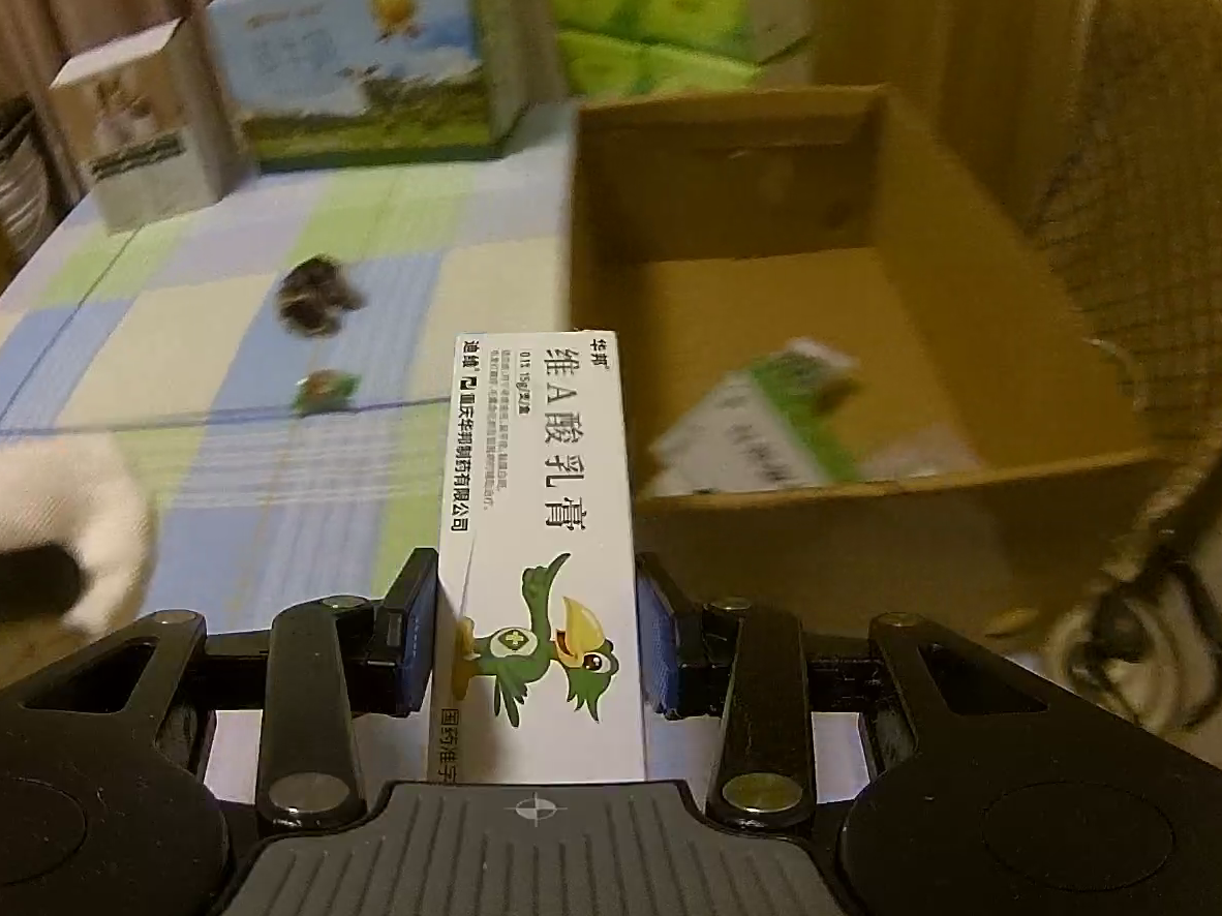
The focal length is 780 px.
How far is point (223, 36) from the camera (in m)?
0.661
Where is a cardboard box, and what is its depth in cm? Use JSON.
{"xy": [136, 110], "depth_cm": 65.1}
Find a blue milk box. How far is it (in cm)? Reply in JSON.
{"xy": [367, 54], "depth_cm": 65.2}
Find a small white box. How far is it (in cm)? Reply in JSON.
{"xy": [533, 646], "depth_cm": 12.4}
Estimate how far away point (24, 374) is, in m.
0.566
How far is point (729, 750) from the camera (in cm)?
6.5
